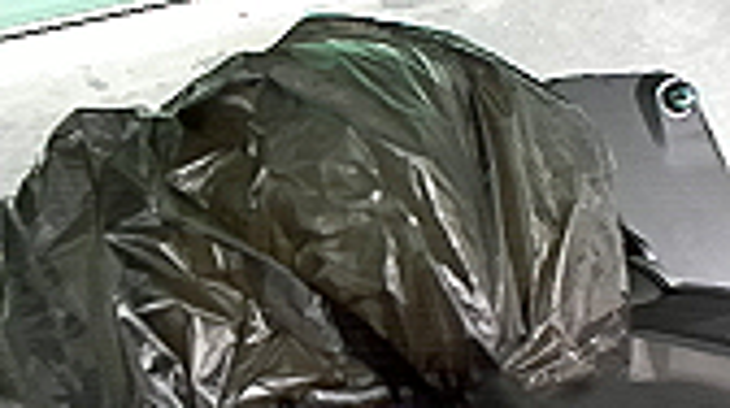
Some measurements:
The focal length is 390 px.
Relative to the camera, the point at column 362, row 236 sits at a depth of 12.5 centimetres.
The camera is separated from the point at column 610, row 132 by 53.3 centimetres.
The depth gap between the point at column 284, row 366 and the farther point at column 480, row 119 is 2.9 centimetres.
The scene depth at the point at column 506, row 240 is 13.2 centimetres.
